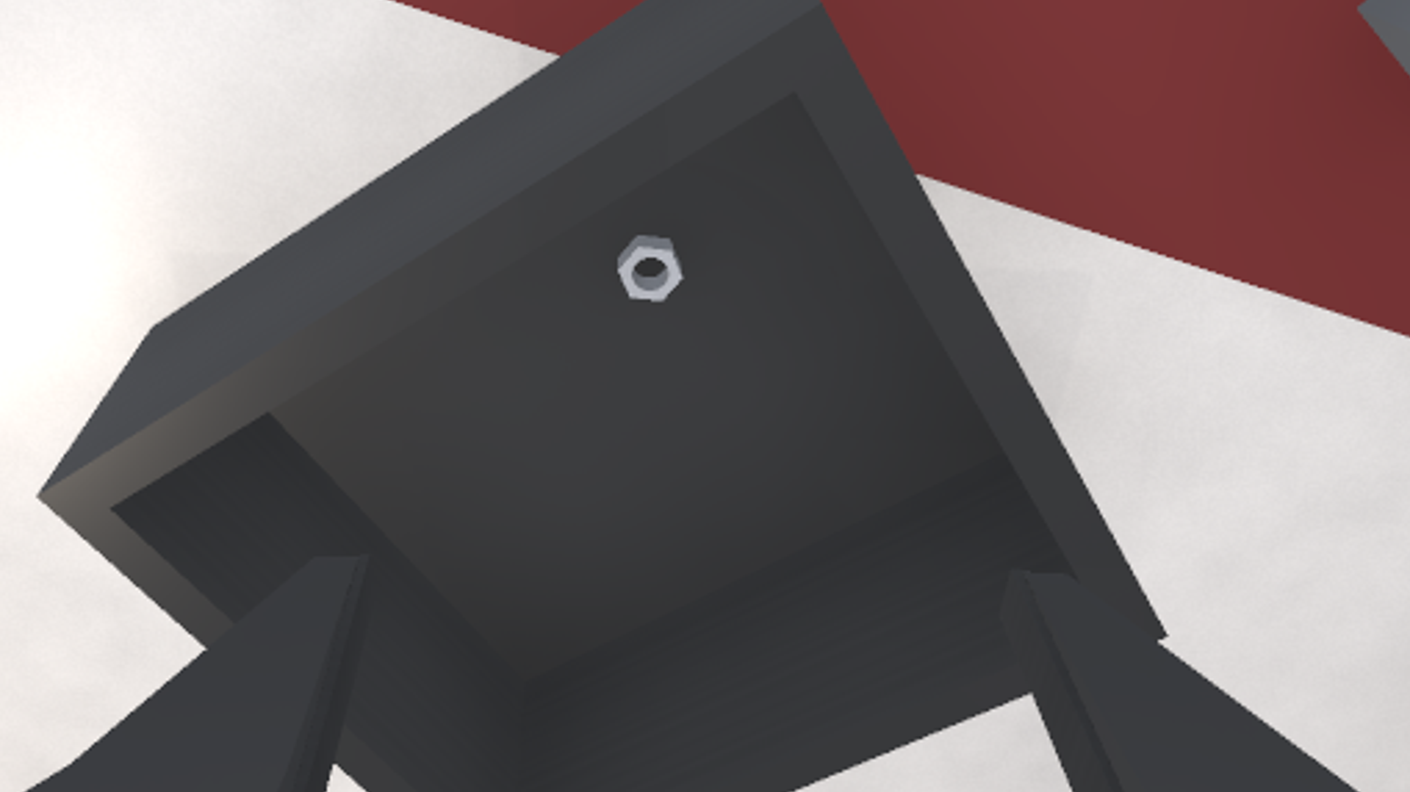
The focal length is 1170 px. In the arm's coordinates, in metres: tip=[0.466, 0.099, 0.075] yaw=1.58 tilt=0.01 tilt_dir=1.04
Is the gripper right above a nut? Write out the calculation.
Nut: at (649, 283)
Spot straight below the gripper: (652, 213)
Error right in the image ≈ 0.000 m
Error up in the image ≈ -0.012 m
Image right, in the arm's axes = (cos(yaw), sin(yaw)) = (cos(1.58), sin(1.58)) = (-0.009, 1.000)
Image up, in the arm's axes = (-sin(yaw), cos(yaw)) = (-1.000, -0.009)
Move = error right * image right + error up * image up = 0.000 * (-0.009, 1.000) + (-0.012) * (-1.000, -0.009) = (0.012, 0.000) m
Target = tip + move = (0.466, 0.099) + (0.012, 0.000) = (0.478, 0.099) m
Length of the move = sqrt(0.012^2 + 0.000^2) = 0.012 m
Lined up (within 0.02 m)? 0.012 < 0.02, so yes
